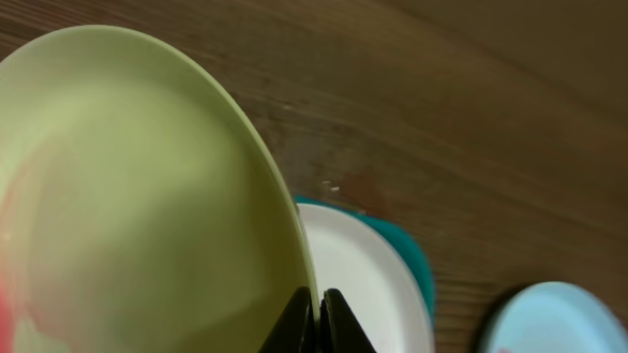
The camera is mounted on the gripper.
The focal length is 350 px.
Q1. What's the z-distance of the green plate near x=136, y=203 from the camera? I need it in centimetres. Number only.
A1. 13.0

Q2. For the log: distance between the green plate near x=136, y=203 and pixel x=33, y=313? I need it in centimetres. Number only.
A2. 6.3

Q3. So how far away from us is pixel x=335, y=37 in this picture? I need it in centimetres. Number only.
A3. 31.4

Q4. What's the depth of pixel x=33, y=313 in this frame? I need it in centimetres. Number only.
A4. 13.6

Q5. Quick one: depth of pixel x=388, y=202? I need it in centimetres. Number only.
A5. 28.4

